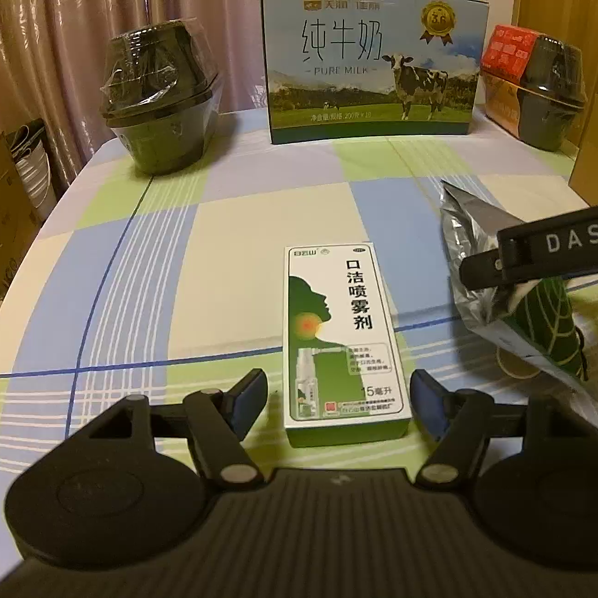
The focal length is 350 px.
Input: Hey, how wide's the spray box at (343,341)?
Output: 0.053 meters.
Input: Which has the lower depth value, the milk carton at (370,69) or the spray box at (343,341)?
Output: The spray box.
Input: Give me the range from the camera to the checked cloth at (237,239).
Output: 0.252 meters.
